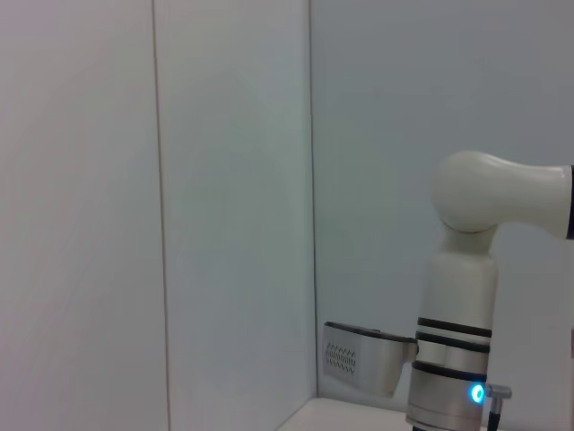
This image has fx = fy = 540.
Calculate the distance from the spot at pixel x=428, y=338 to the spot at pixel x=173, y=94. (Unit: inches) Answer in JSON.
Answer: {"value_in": 14.2}
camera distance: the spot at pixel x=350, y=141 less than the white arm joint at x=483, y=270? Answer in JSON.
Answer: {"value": false}
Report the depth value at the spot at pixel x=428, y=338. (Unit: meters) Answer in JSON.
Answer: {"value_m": 0.476}
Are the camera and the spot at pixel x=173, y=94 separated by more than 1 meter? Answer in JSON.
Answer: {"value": false}
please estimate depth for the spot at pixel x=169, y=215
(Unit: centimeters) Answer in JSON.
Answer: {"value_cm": 59.4}
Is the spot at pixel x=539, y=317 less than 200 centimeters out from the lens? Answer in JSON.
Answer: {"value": true}
